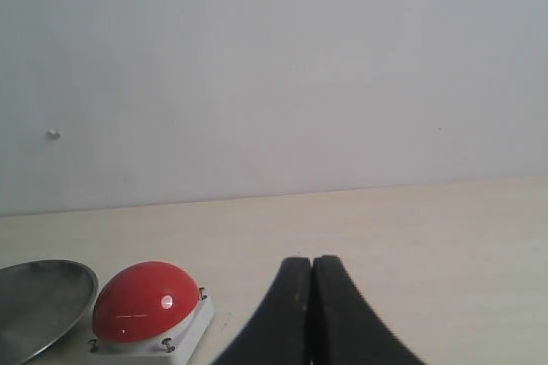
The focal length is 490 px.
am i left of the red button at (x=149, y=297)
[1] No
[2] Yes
[1]
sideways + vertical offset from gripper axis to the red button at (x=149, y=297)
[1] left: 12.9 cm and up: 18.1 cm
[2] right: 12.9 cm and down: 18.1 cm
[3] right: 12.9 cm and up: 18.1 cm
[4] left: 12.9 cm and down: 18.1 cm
[4]
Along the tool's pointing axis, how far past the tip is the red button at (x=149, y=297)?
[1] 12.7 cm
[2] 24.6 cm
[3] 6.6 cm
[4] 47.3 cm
[2]
